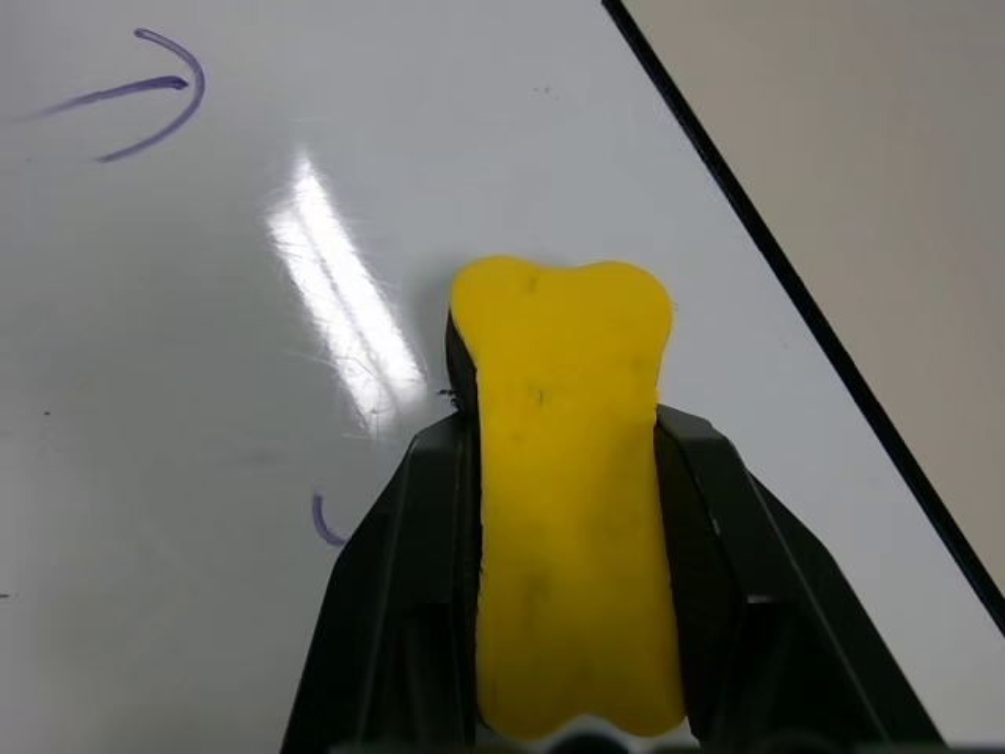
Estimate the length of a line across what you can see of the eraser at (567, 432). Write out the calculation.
Actual span ~ 6.1 cm
Opposite edges: (559, 267), (582, 716)
Apparent span = sqrt((582 - 559)**2 + (716 - 267)**2) = 450 px
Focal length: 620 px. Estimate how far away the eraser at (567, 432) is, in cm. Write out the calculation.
Distance = focal length * actual span / apparent span = 620 * 6.1 / 450 = 8.4 cm
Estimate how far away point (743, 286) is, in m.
0.123
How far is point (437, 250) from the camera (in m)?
0.122
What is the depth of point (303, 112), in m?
0.126
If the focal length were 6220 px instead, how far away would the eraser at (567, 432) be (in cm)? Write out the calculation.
Distance = focal length * actual span / apparent span = 6220 * 6.1 / 450 = 84.3 cm
